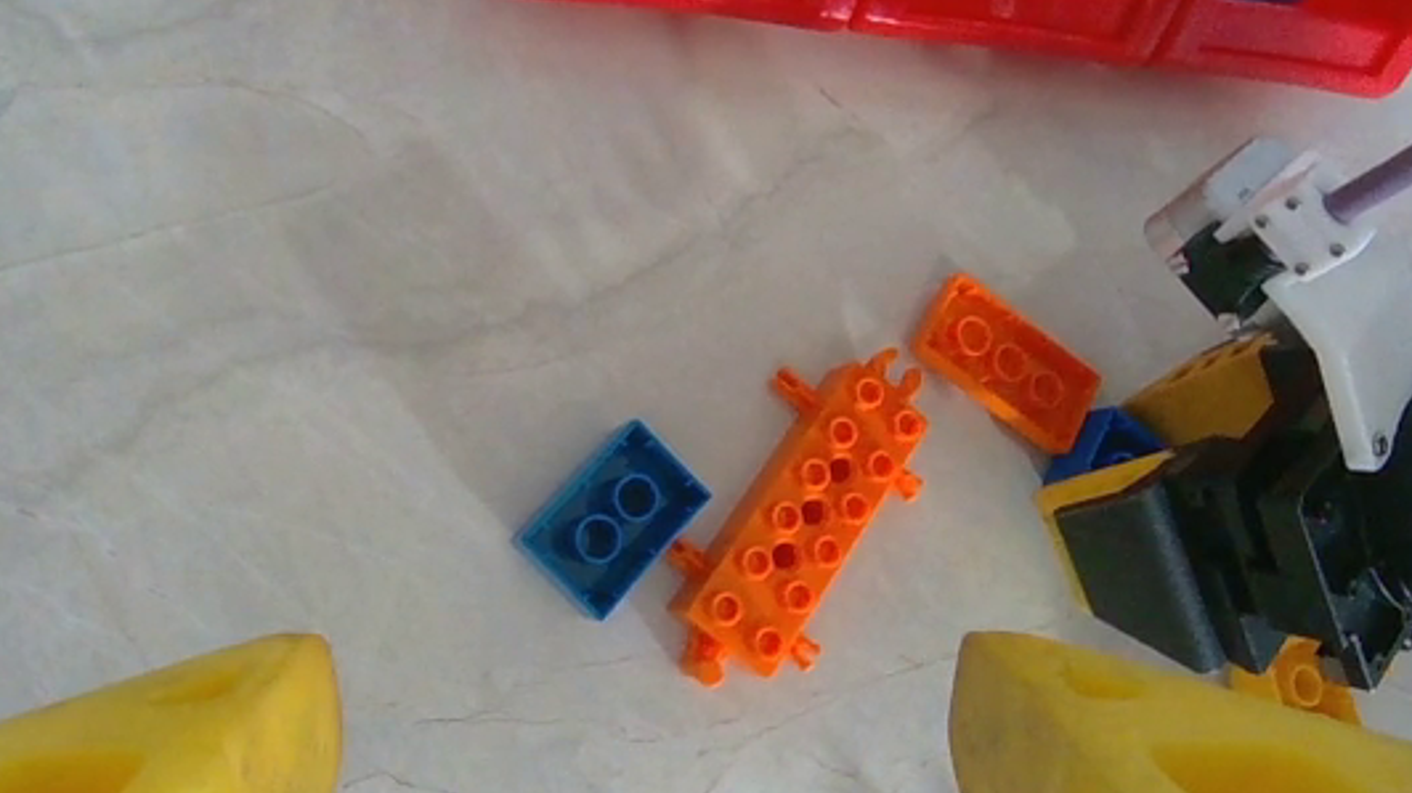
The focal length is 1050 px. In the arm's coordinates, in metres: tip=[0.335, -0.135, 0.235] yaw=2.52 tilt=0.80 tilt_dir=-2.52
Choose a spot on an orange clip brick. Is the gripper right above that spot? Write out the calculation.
Orange clip brick: pixel (978, 340)
Spot straight below the gripper: (397, 637)
Error right in the picture: about 0.184 m
Error up in the picture: about 0.093 m
Picture right, in the arm's axes = (cos(yaw), sin(yaw)) = (cos(2.52), sin(2.52)) = (-0.813, 0.582)
Picture up, in the arm's axes = (-sin(yaw), cos(yaw)) = (-0.582, -0.813)
Move = error right * picture right + error up * picture up = 0.184 * (-0.813, 0.582) + 0.093 * (-0.582, -0.813) = (-0.204, 0.031) m
New position = tip + move = (0.335, -0.135) + (-0.204, 0.031) = (0.131, -0.104) m
Length of the move = sqrt((-0.204)^2 + 0.031^2) = 0.206 m
Lined up (within 0.02 m)? 0.206 >= 0.02, so no
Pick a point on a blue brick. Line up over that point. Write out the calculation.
Blue brick: pixel (625, 507)
Spot straight below the gripper: (397, 637)
Error right in the picture: about 0.060 m
Error up in the picture: about 0.035 m
Picture right, in the arm's axes = (cos(yaw), sin(yaw)) = (cos(2.52), sin(2.52)) = (-0.813, 0.582)
Picture up, in the arm's axes = (-sin(yaw), cos(yaw)) = (-0.582, -0.813)
Move = error right * picture right + error up * picture up = 0.060 * (-0.813, 0.582) + 0.035 * (-0.582, -0.813) = (-0.069, 0.006) m
New position = tip + move = (0.335, -0.135) + (-0.069, 0.006) = (0.266, -0.129) m
Length of the move = sqrt((-0.069)^2 + 0.006^2) = 0.069 m
Lined up before the move (within 0.02 m)? 0.069 >= 0.02, so no
